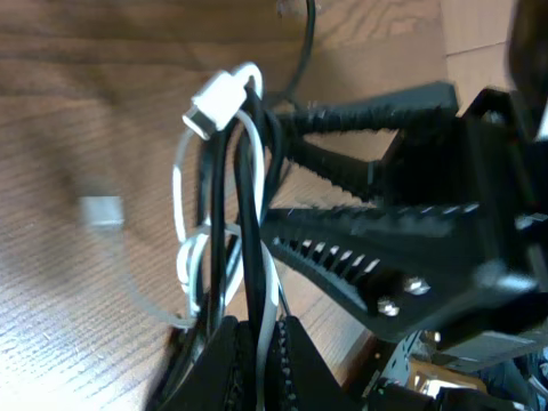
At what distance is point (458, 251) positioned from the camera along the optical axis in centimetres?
10.0

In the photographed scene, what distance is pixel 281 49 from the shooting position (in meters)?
0.35

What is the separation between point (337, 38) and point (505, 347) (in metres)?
0.39

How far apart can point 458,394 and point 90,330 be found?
0.37 meters

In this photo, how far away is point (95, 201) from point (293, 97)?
0.22 metres

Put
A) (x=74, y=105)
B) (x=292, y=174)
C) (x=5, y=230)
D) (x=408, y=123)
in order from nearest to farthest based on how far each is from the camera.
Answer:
(x=408, y=123), (x=5, y=230), (x=74, y=105), (x=292, y=174)

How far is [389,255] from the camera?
0.11 m

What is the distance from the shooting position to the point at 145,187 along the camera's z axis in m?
0.24

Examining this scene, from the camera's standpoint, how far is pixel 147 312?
0.791 feet

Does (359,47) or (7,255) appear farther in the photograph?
(359,47)

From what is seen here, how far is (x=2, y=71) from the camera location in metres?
0.18

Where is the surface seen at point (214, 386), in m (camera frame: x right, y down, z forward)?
(-0.010, 0.030, 0.061)

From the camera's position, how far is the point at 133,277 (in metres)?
0.23

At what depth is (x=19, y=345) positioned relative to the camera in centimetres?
18.4

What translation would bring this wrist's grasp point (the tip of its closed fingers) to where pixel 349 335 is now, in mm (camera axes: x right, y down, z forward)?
(97, 125, 362)

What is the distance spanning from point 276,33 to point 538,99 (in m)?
0.28

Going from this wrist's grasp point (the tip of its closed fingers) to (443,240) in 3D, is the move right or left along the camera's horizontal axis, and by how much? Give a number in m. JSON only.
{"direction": "right", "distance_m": 0.051}

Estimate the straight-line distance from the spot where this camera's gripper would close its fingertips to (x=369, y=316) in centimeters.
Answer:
5.5

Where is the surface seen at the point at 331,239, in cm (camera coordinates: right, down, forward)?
(1.8, 1.0, 11.5)

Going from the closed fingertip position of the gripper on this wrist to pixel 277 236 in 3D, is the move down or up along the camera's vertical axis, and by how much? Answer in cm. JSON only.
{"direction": "up", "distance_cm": 2.3}

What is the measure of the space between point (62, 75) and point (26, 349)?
147 mm

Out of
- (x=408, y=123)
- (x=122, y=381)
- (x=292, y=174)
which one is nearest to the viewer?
(x=408, y=123)

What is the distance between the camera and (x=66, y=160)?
0.20 meters

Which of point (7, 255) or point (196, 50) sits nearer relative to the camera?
point (7, 255)

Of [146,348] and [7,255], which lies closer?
[7,255]

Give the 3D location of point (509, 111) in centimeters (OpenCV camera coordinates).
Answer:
(9.0, -3.6, 14.5)

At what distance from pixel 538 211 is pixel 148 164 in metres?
0.21
